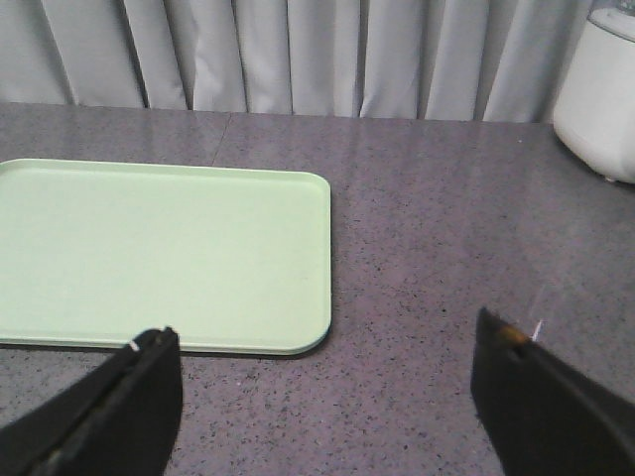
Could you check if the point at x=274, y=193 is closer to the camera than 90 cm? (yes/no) yes
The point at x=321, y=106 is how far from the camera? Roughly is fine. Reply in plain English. Around 74 cm.
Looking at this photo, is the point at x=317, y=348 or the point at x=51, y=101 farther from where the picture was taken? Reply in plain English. The point at x=51, y=101 is deeper.
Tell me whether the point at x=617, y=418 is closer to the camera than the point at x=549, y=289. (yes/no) yes
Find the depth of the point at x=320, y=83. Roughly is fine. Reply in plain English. Approximately 72 cm.
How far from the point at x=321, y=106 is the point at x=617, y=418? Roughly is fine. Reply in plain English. They're about 70 cm apart.
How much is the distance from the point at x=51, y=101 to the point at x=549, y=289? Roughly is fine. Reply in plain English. About 72 cm, straight-line.
